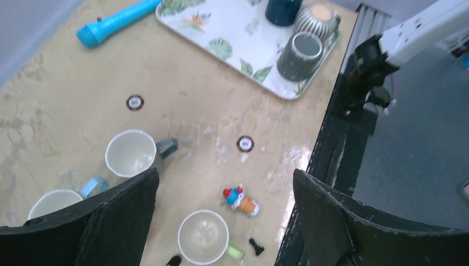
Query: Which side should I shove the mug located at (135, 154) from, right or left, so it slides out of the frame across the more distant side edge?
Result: Left
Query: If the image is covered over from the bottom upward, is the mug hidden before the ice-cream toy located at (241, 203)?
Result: No
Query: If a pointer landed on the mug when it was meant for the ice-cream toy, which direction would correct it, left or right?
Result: Right
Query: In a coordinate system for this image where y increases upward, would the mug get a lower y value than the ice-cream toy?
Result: No
